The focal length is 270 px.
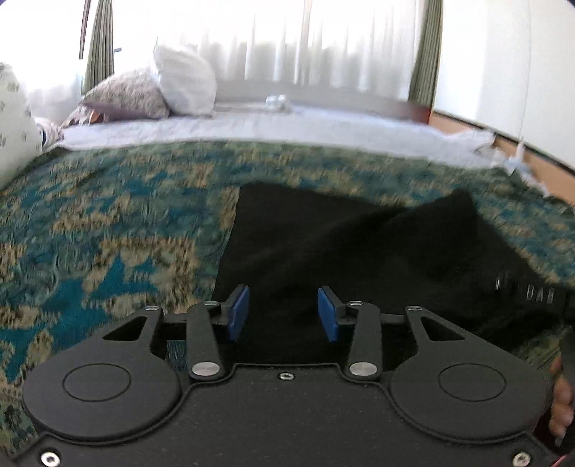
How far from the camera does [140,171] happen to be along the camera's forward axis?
0.408 m

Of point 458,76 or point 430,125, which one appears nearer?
point 458,76

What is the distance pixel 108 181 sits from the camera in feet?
1.217

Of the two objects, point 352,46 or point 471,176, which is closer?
point 471,176

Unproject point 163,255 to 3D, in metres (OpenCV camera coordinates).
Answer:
(-0.113, 0.027, 0.231)

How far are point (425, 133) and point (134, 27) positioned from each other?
1.863 m

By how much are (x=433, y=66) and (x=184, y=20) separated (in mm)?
1660

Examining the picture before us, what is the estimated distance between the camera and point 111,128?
793mm

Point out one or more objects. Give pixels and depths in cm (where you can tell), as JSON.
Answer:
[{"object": "bed", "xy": [107, 222], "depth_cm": 26.6}, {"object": "pale sheet", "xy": [287, 125]}]

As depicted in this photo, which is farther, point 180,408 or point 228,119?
point 228,119

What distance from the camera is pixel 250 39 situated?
135.0 cm

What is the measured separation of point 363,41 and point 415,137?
36.41 inches

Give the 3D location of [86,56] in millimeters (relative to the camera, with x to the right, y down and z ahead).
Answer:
(-1230, -1049, 1052)

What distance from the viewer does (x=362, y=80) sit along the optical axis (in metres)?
1.544

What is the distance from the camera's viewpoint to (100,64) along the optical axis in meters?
1.130

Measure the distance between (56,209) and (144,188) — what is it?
0.145 metres

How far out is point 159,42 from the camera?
0.761 meters

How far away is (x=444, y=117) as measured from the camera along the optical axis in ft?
4.558
